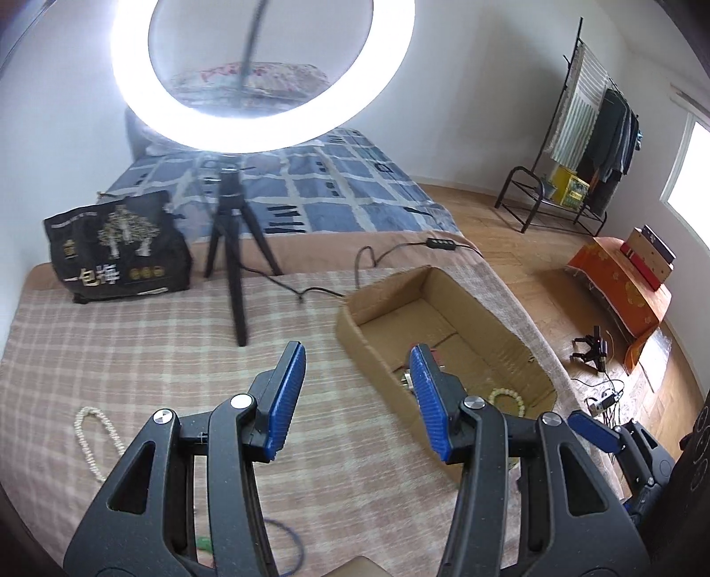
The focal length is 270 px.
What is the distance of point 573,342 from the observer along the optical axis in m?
0.890

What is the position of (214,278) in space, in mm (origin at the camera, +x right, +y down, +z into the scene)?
(-211, -4, 368)

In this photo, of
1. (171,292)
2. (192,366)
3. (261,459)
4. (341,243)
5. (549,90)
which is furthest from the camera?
(549,90)

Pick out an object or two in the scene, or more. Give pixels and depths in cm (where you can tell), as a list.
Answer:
- shallow cardboard box [488, 320]: 33.5 cm
- pale bead bracelet [508, 399]
- black bag [119, 248]
- white pearl necklace [90, 436]
- black tripod [231, 248]: 26.9 cm

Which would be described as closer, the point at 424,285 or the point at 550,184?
the point at 424,285

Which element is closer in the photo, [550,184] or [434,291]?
[434,291]

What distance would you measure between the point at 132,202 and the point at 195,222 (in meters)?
0.239

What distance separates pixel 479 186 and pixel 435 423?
2.172 metres

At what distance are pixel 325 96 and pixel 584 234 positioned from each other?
3055mm

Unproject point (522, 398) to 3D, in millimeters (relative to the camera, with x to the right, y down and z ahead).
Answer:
(226, 161, 296)

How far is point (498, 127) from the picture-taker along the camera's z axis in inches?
60.05

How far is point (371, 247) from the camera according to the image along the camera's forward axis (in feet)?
1.616

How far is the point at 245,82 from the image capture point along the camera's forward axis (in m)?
0.175

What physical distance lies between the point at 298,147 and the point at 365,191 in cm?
40.0

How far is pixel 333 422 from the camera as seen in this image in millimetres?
256

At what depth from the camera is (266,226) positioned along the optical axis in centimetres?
51.4

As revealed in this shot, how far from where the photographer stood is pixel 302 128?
213mm

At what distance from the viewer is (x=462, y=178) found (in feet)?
5.893
